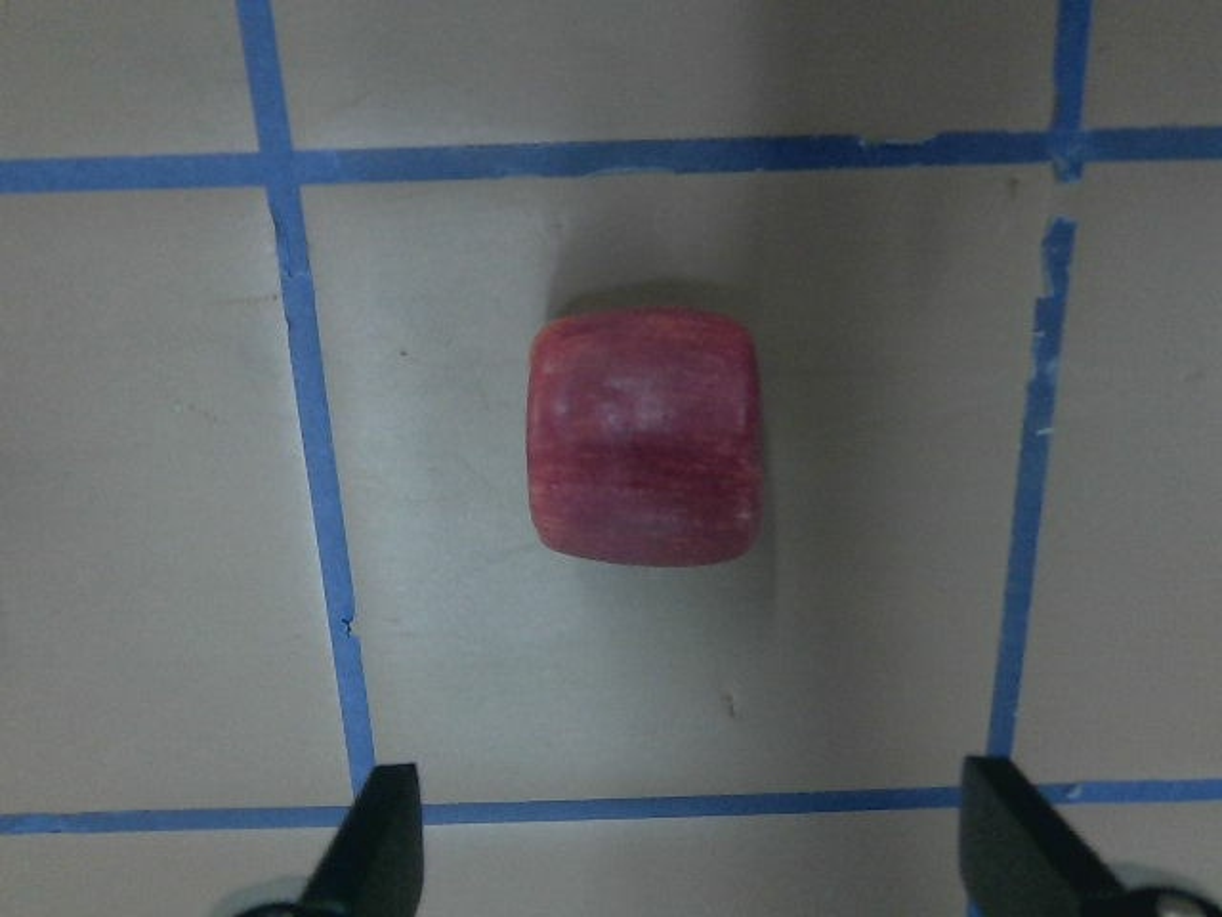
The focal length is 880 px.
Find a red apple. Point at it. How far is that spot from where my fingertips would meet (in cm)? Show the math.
Where the fingertips would meet: at (684, 778), depth ≈ 16.0 cm
Red apple: at (642, 400), depth ≈ 23.4 cm
Ahead = object depth - fingertip depth = 23.4 - 16.0 = 7.4 cm
Right of the fingertips ≈ -0.6 cm
Down from the fingertips ≈ -7.4 cm
Total distance = sqrt(ahead^2 + right^2 + down^2) = sqrt(7.4^2 + (-0.6)^2 + (-7.4)^2) = 10.5 cm
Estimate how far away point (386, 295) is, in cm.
25.3
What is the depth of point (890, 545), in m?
0.280
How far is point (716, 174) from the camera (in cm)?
24.3
